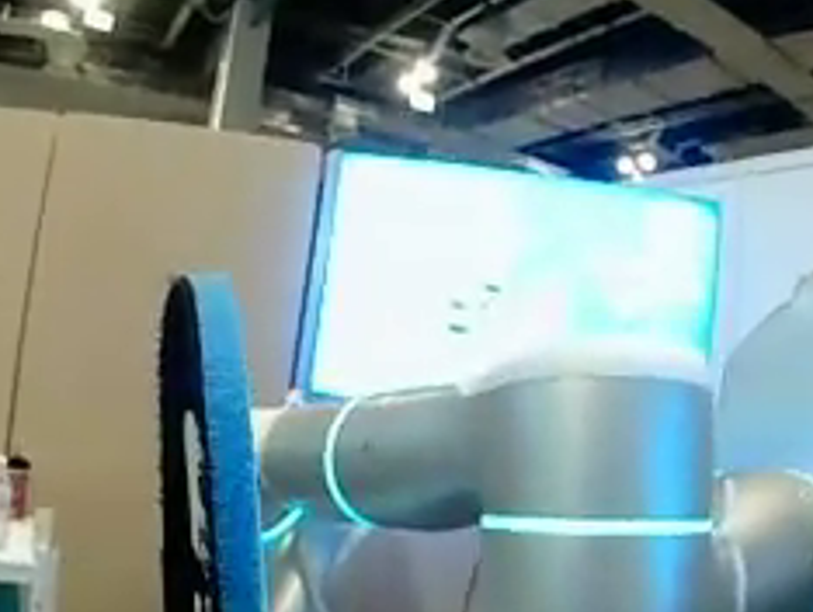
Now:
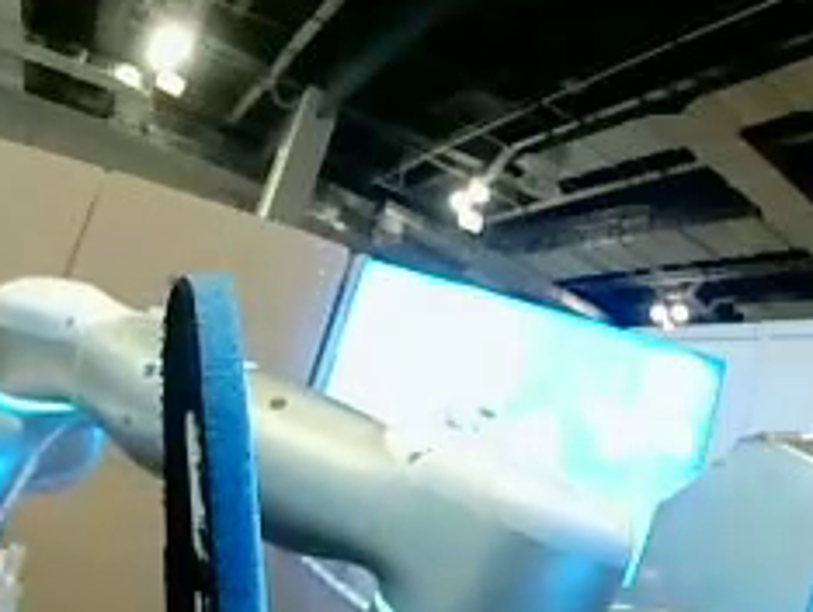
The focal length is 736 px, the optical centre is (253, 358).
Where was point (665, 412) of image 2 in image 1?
[671, 261]
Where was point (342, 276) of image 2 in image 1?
[319, 173]
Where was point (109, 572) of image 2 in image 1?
[139, 518]
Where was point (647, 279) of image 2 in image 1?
[608, 133]
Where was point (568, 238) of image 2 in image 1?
[522, 104]
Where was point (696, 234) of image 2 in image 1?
[650, 82]
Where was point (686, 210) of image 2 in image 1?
[636, 60]
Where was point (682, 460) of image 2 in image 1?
[695, 308]
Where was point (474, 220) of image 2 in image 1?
[426, 101]
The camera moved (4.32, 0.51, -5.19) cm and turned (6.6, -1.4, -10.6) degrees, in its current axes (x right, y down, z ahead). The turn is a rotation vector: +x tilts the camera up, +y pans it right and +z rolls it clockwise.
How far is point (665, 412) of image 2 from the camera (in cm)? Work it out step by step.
In image 1: (671, 261)
Lens distortion: too large to triangulate
Depth ≈ 165.4 cm
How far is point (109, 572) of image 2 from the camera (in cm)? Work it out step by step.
In image 1: (139, 518)
Lens distortion: too large to triangulate
Depth ≈ 214.2 cm
